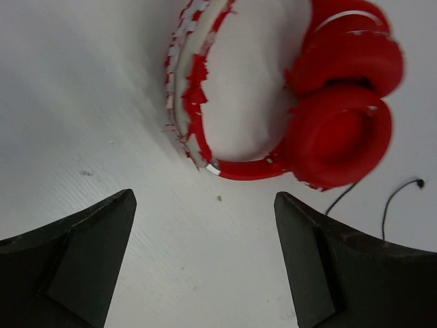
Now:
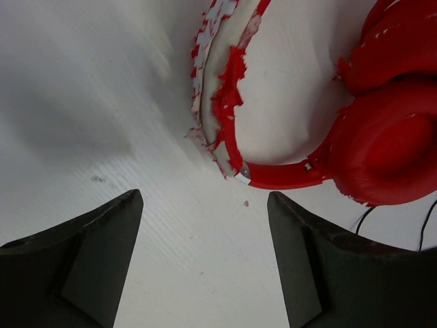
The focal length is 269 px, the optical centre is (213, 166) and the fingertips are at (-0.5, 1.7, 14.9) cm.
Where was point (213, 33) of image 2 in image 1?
[181, 46]
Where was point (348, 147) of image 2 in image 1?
[300, 139]
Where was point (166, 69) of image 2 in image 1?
[145, 77]
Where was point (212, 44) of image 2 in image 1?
[180, 54]
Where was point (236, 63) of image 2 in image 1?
[199, 68]
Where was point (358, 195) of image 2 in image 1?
[311, 180]
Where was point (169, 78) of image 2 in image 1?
[147, 85]
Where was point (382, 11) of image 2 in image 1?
[313, 32]
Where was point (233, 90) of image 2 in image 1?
[199, 90]
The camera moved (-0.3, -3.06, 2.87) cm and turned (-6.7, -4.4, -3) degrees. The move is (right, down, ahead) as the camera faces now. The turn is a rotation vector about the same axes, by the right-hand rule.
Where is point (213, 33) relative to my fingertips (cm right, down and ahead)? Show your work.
Match in image 1: (181, 46)
Lens distortion: small
With the camera's turn undone = (181, 46) rotated by (6.7, 4.4, 3) degrees = (208, 6)
Shift in y = 6 - 33 = -27 px
Pixels from centre = 6 - 166 = -160 px
Depth = (focal length * move down - pixels from centre * move ahead) / shift = (269 * (-3.06) - (-160) * 2.87) / (-27) = (-823.14 - (-459.2)) / (-27) = -363.94 / (-27) = 13.5 cm
Right of the camera = (x - centre x) * depth / focal length = (213 - 213) * 13.5 / 269 = 0.0 cm
Down from the camera = (y - centre y) * depth / focal length = (33 - 166) * 13.5 / 269 = -6.7 cm
Offset = (right, down, depth) - fingertips = (0.0, -6.7, 13.5) - (-0.5, 1.7, 14.9) = (0.5, -8.4, -1.4) cm
Would the fingertips close on that exact spot? no
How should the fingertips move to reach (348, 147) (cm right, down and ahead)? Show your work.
Match in image 1: (300, 139)
Lens distortion: small
With the camera's turn undone = (300, 139) rotated by (6.7, 4.4, 3) degrees = (328, 111)
Shift in y = 111 - 147 = -36 px
Pixels from centre = 111 - 166 = -55 px
Depth = (focal length * move down - pixels from centre * move ahead) / shift = (269 * (-3.06) - (-55) * 2.87) / (-36) = (-823.14 - (-157.85)) / (-36) = -665.29 / (-36) = 18.5 cm
Right of the camera = (x - centre x) * depth / focal length = (348 - 213) * 18.5 / 269 = 9.3 cm
Down from the camera = (y - centre y) * depth / focal length = (147 - 166) * 18.5 / 269 = -1.3 cm
Offset = (right, down, depth) - fingertips = (9.3, -1.3, 18.5) - (-0.5, 1.7, 14.9) = (9.8, -3.0, 3.6) cm
Would the fingertips close on that exact spot? no
